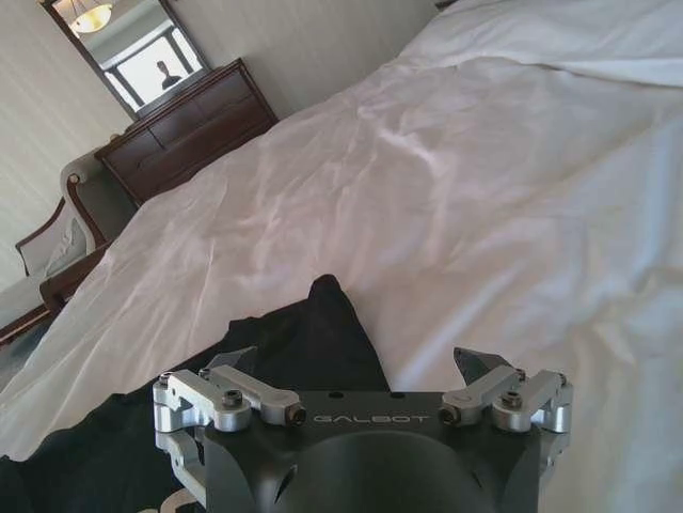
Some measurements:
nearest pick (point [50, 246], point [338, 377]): point [338, 377]
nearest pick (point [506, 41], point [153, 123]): point [506, 41]
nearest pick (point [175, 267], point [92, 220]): point [175, 267]
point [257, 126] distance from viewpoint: 8.7 ft
